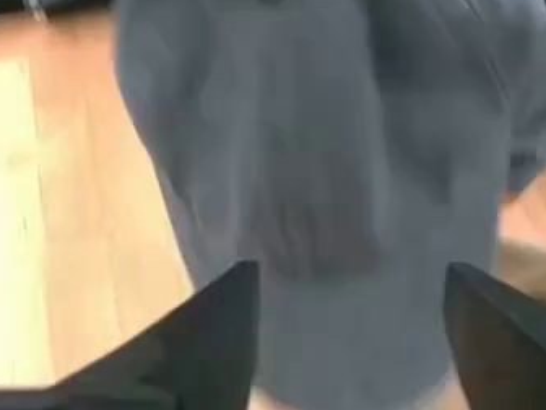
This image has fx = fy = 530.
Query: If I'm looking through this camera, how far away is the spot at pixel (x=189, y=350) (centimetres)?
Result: Roughly 7.0 centimetres.
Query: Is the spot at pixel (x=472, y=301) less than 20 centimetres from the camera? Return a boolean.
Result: True
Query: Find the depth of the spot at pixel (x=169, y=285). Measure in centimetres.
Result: Looks like 41.1 centimetres.
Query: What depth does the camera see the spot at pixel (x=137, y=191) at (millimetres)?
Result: 457 millimetres from the camera.
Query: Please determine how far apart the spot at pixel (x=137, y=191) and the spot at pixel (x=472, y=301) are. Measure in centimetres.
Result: ~39.7 centimetres
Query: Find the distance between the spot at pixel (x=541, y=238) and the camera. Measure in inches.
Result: Estimated at 16.4 inches.
